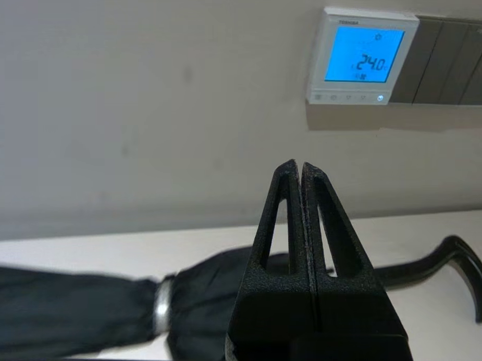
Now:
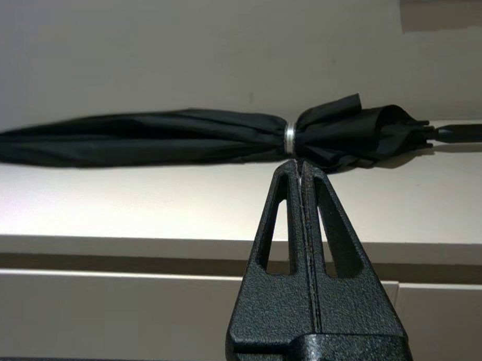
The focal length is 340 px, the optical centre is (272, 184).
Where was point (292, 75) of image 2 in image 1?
[163, 171]
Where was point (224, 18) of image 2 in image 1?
[44, 102]
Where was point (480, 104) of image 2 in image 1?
[380, 196]
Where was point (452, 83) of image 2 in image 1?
[356, 180]
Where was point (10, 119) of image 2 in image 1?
out of view
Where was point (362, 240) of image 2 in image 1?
out of view
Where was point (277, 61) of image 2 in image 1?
[140, 156]
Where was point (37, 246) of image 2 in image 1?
out of view
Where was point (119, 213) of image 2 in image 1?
out of view
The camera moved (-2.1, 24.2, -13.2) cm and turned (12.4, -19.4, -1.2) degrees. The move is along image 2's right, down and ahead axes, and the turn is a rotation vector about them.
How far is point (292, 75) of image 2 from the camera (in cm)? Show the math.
Match in image 1: (163, 171)
Lens distortion: small
Without the rotation = (163, 171) rotated by (-12.4, 19.4, 1.2) degrees = (281, 244)
Disparity in y = 244 - 75 = 169 px
Pixels from centre = 244 - 184 = 60 px
Depth = (focal length * move down - pixels from centre * move ahead) / disparity = (340 * 24.2 - 60 * (-13.2)) / 169 = (8228 - (-792)) / 169 = 9020 / 169 = 53.4 cm
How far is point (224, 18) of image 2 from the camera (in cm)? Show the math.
Match in image 1: (44, 102)
Lens distortion: small
Without the rotation = (44, 102) rotated by (-12.4, 19.4, 1.2) degrees = (189, 181)
Disparity in y = 181 - 18 = 163 px
Pixels from centre = 181 - 184 = -3 px
Depth = (focal length * move down - pixels from centre * move ahead) / disparity = (340 * 24.2 - (-3) * (-13.2)) / 163 = (8228 - 39.6) / 163 = 8188.4 / 163 = 50.2 cm
